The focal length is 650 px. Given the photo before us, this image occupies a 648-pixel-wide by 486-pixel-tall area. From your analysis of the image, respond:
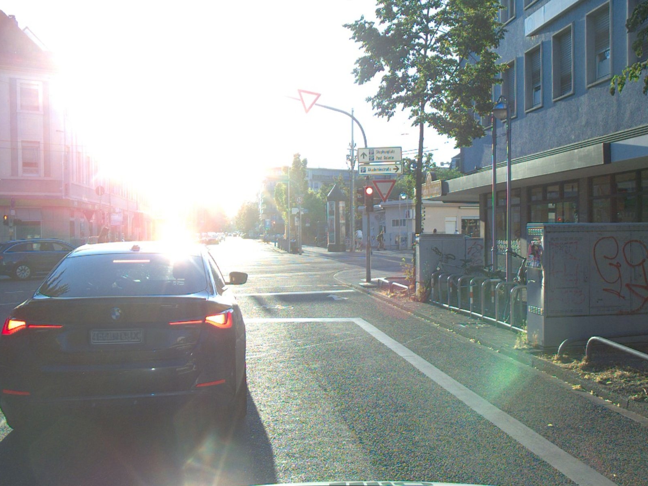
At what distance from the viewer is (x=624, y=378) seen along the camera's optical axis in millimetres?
6688

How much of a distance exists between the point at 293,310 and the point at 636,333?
715cm

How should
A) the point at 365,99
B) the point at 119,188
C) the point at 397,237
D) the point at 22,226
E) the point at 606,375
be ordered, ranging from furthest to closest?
the point at 119,188
the point at 397,237
the point at 22,226
the point at 365,99
the point at 606,375

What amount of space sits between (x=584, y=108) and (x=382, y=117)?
17.8 ft

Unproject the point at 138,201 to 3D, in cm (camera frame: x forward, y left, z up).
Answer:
(7334, 2055, 445)

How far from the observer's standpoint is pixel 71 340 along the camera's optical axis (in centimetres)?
449

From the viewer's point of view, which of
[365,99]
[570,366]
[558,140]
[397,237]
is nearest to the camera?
[570,366]

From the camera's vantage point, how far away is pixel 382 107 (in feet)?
52.3

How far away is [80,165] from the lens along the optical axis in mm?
46251

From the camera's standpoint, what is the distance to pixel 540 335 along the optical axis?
29.3 feet

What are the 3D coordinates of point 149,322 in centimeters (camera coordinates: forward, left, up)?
(460, 121, -53)

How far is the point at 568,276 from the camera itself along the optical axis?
8.76 m

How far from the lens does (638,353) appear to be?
7.97 meters

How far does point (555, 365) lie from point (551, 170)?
8553 millimetres

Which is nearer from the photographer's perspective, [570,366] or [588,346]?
[570,366]

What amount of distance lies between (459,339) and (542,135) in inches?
435

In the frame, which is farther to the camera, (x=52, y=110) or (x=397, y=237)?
(x=397, y=237)

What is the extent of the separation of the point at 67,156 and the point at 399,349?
120 feet

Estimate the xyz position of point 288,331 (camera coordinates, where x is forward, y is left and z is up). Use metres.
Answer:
(10.64, 0.56, -1.38)

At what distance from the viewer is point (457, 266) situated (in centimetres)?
1517

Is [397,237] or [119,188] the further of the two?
[119,188]

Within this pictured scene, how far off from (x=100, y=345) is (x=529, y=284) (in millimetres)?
6495

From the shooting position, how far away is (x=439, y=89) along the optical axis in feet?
51.8
